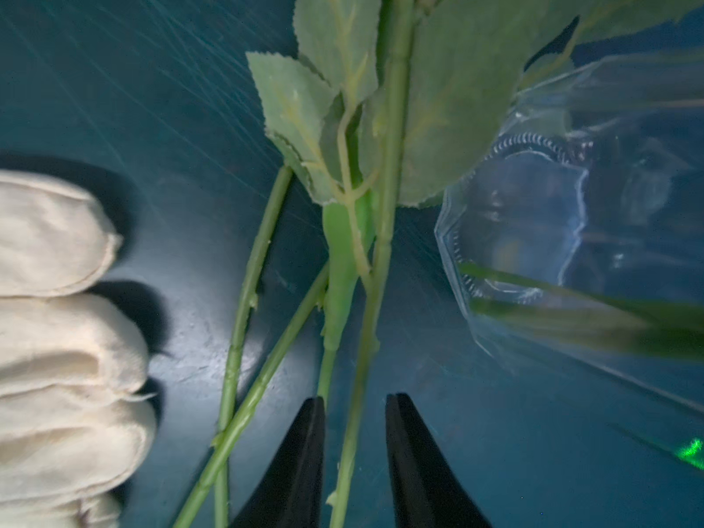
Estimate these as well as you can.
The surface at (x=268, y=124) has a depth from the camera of 0.092 meters.
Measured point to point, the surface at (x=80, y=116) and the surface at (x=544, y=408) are 0.256 meters apart.
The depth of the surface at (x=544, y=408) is 0.184 meters.
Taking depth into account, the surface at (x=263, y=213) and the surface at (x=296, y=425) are 0.070 meters apart.
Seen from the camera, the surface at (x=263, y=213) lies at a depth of 0.115 meters.
